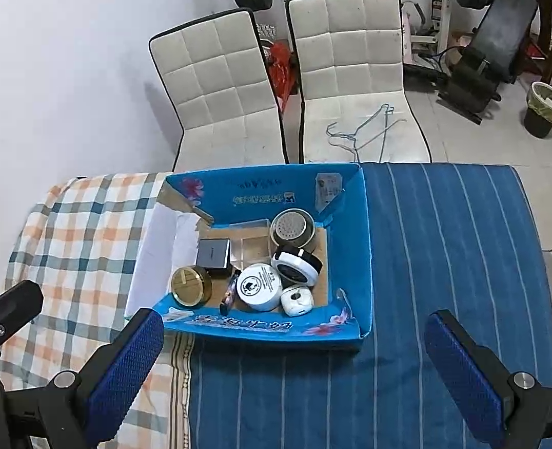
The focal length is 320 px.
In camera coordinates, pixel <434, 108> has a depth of 150.8 cm.
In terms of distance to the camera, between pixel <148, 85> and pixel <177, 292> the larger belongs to pixel <148, 85>.
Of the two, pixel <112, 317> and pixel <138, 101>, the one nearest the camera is pixel <112, 317>.
